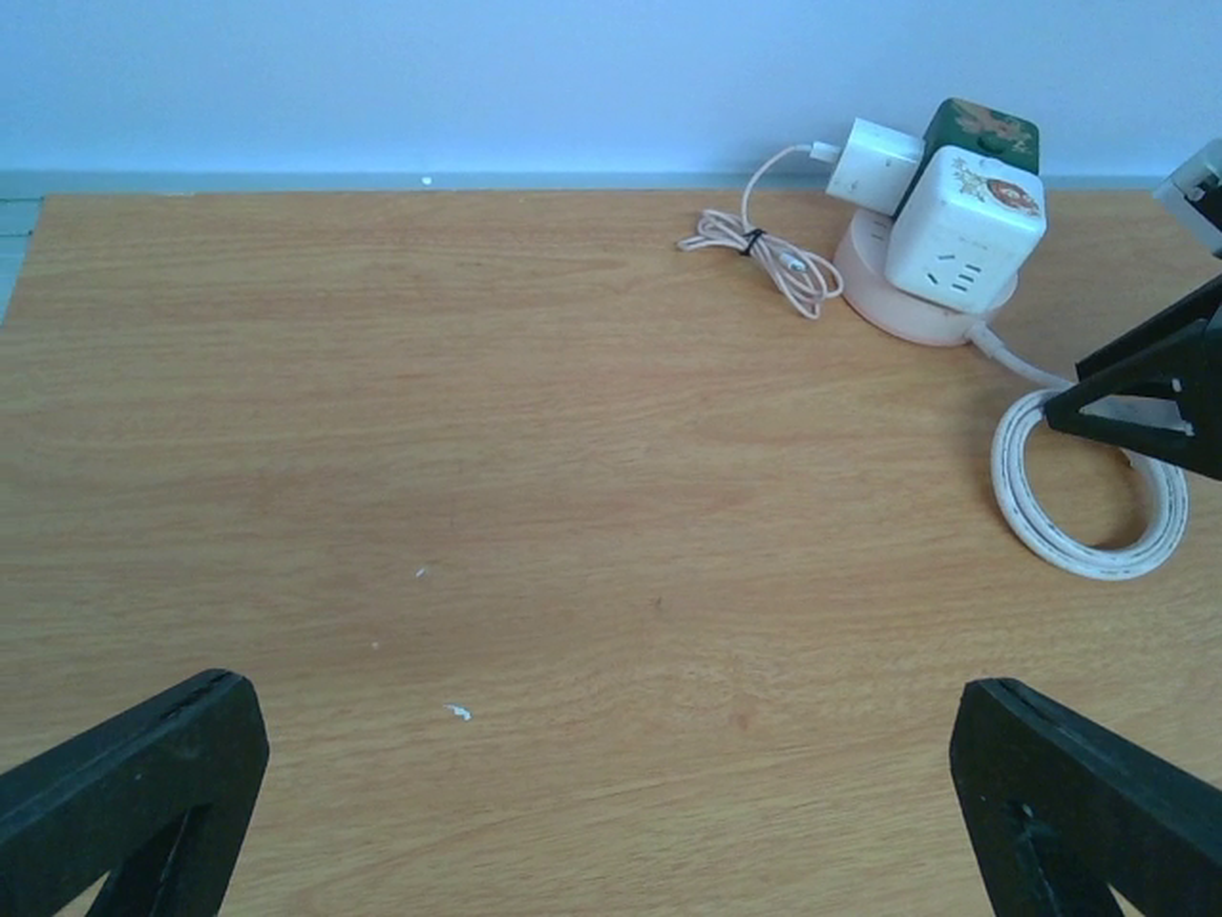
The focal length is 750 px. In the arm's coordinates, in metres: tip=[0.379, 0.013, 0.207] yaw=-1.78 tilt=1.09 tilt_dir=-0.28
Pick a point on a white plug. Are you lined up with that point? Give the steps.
White plug: at (969, 224)
Spot straight below the gripper: (530, 887)
Gap right in the image ≈ 0.184 m
Gap up in the image ≈ 0.271 m
Image right, in the arm's axes = (cos(yaw), sin(yaw)) = (cos(-1.78), sin(-1.78)) = (-0.208, -0.978)
Image up, in the arm's axes = (-sin(yaw), cos(yaw)) = (0.978, -0.208)
Move = gap right × image right + gap up × image up = 0.184 × (-0.208, -0.978) + 0.271 × (0.978, -0.208) = (0.227, -0.236) m
Goal = tip + move = (0.379, 0.013) + (0.227, -0.236) = (0.606, -0.223) m
Length of the move = √(0.227² + (-0.236)²) = 0.327 m
Lined up (within 0.02 m)? 0.327 ≥ 0.02, so no
